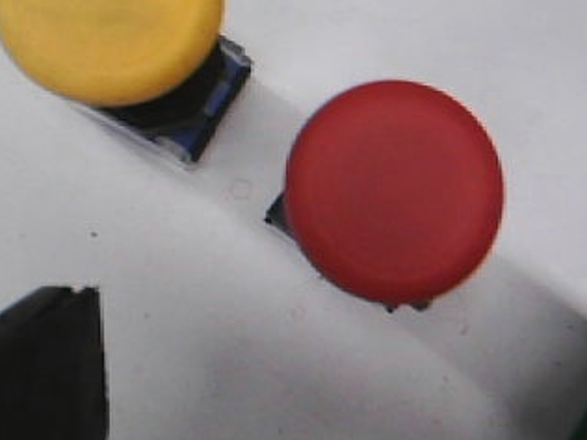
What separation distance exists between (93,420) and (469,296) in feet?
0.460

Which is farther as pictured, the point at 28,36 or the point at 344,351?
the point at 344,351

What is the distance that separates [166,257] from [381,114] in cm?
8.9

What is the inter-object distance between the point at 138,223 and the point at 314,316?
4.8 centimetres

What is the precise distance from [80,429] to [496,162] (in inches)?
3.45

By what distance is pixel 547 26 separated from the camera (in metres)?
0.237

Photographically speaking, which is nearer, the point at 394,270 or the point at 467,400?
the point at 394,270

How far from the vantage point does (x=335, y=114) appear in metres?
0.158

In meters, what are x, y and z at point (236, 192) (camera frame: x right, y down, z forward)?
(-0.014, -0.007, 0.230)

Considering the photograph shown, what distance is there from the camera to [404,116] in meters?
0.157

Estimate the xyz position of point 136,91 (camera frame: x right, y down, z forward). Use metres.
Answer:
(-0.026, -0.022, 0.159)

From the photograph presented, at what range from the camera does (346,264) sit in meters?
0.155

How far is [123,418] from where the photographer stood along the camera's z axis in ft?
0.737

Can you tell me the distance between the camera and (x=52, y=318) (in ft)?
0.315

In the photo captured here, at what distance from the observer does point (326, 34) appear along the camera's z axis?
23.5 centimetres

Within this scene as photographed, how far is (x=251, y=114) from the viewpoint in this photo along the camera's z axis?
233 millimetres

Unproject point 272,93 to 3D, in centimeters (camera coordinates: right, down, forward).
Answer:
(-0.6, -3.2, 23.3)

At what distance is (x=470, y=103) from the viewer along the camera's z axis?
0.768ft

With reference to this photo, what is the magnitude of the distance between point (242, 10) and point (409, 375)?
4.00 inches

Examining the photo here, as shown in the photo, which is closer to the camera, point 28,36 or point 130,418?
point 28,36

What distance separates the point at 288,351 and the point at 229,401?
18 mm
